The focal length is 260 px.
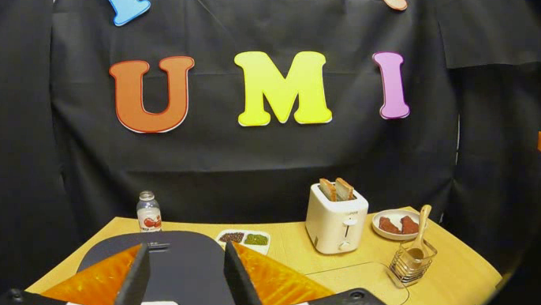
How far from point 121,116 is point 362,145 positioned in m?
0.92

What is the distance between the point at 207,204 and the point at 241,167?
0.645 feet

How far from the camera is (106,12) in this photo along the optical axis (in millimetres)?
689

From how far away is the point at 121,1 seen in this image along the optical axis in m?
0.70

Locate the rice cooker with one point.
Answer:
[181, 291]

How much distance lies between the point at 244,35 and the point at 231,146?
47.4 cm

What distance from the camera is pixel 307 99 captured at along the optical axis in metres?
0.92

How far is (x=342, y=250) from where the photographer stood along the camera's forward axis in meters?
0.60

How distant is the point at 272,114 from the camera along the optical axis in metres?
0.90

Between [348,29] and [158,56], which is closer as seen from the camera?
[158,56]

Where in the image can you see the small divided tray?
[244,239]

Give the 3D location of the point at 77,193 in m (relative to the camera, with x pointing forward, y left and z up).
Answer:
(0.763, 0.737, -0.208)

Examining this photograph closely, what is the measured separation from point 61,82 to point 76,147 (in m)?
0.30

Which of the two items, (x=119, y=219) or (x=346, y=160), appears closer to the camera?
(x=119, y=219)

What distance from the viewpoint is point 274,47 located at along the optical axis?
0.87 metres

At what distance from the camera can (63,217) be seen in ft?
2.32

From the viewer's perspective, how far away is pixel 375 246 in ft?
2.10

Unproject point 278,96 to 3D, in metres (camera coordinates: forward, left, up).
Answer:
(0.894, -0.036, 0.228)

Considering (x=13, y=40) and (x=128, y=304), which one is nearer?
(x=128, y=304)
